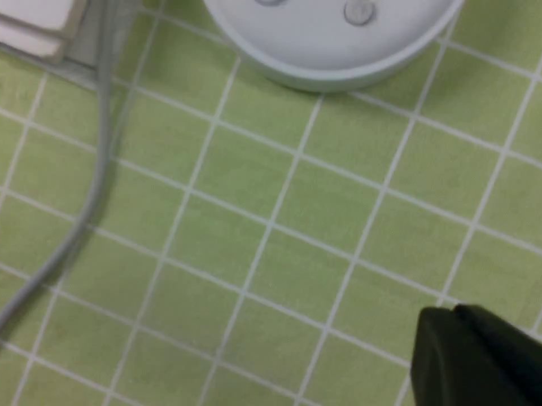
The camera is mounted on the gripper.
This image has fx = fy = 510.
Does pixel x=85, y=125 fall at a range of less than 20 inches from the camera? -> yes
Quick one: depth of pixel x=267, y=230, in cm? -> About 27.1 centimetres.
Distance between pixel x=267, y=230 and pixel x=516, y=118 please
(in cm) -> Just about 13.7 centimetres.
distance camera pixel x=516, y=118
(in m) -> Around 0.259 metres.
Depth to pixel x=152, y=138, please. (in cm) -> The depth is 27.4 centimetres.
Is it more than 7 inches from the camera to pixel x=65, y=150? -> yes
